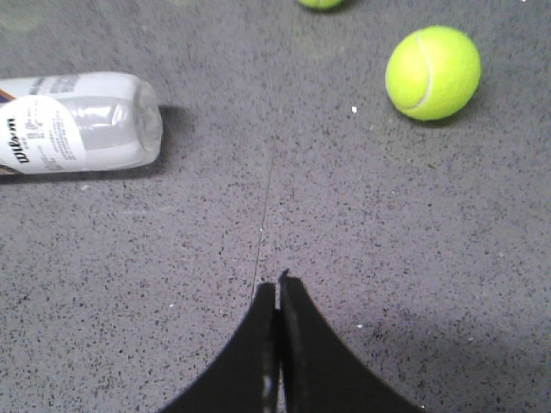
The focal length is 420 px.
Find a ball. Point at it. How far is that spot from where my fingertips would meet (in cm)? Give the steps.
Where the fingertips would meet: at (283, 312), depth ≈ 11.7 cm
Ball: at (433, 68), depth ≈ 29.9 cm
Ahead = object depth - fingertip depth = 29.9 - 11.7 = 18.2 cm
Right of the fingertips ≈ 11.0 cm
Down from the fingertips ≈ -12.2 cm
Distance = √(ahead² + right² + down²) = √(18.2² + 11.0² + (-12.2)²) = 24.5 cm
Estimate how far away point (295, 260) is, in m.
0.30
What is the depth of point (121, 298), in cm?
30.0
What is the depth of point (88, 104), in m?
0.30
